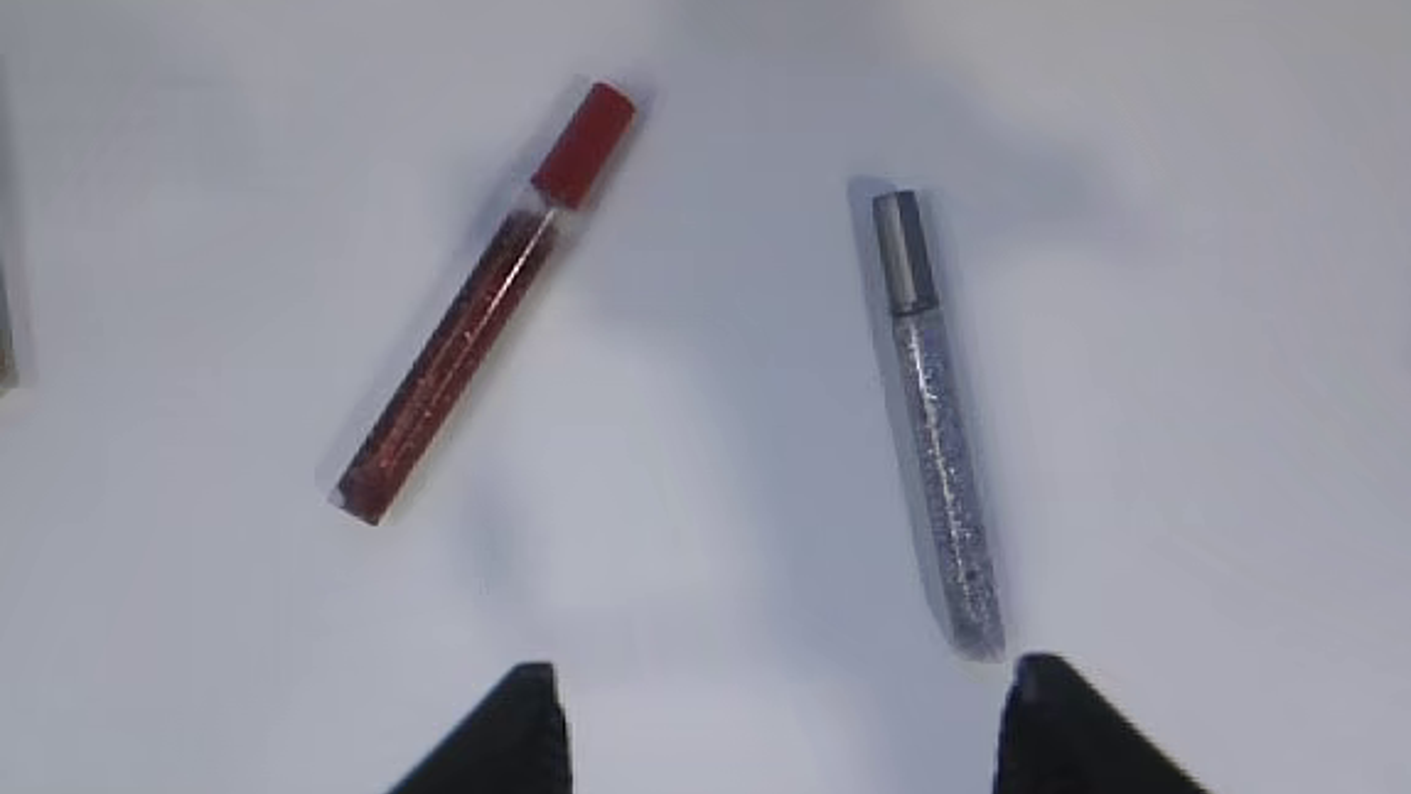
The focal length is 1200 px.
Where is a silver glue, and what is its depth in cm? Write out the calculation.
Position in the image: (940, 424)
Edge pixels: (896, 194), (980, 658)
Apparent size = √((980 − 896)² + (658 − 194)²) = 472 px
Actual size ≈ 12.7 cm
Depth = focal length × actual size / apparent size = 1200 × 12.7 / 472 = 32.3 cm
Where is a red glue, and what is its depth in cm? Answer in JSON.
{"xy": [483, 340], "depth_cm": 31.5}
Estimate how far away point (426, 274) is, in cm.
32.3
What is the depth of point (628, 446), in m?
0.329
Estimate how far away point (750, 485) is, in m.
0.331
